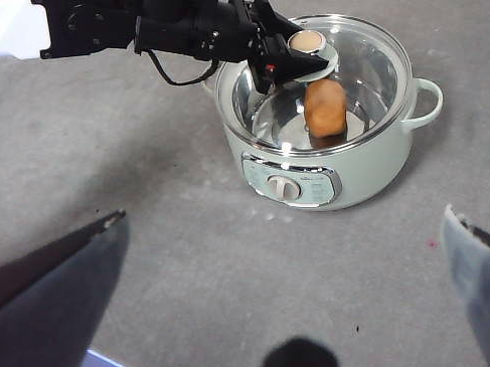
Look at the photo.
- To drop the orange-brown potato out of the shot soonest, which way should the camera pan, right or left? Format: JSON
- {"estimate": "left"}
- To group a napkin with the orange-brown potato, which side of the photo, right or left, should it be placed on? Format: JSON
- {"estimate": "right"}
